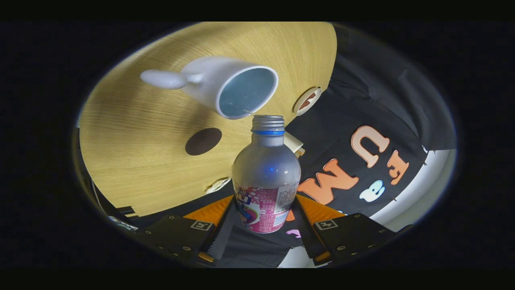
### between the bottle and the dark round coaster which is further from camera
The dark round coaster.

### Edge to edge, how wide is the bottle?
0.063 m.

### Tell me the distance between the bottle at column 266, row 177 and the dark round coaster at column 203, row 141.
0.239 m.

